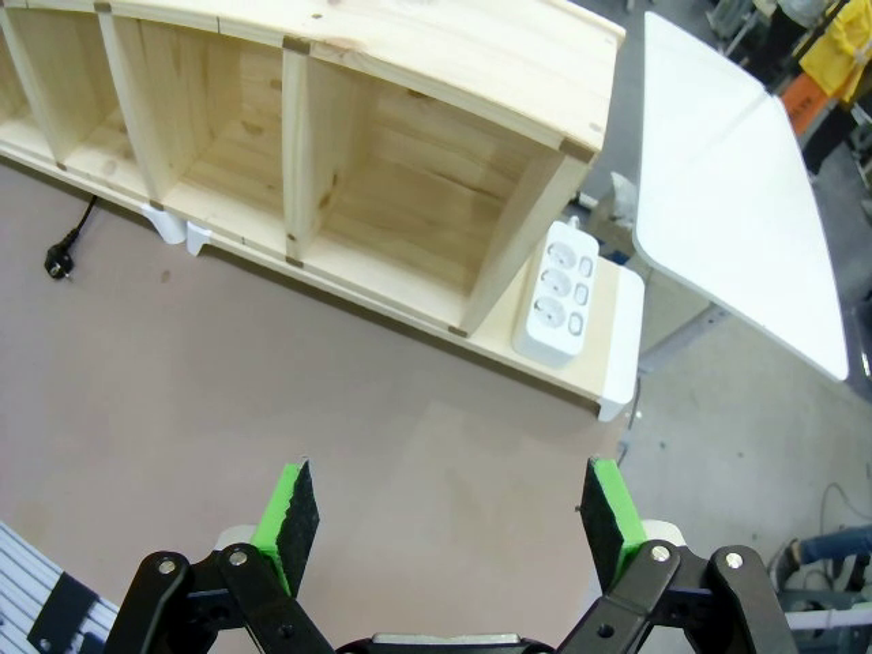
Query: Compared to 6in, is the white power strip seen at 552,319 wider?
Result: no
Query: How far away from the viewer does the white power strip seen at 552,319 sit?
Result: Close to 520mm.
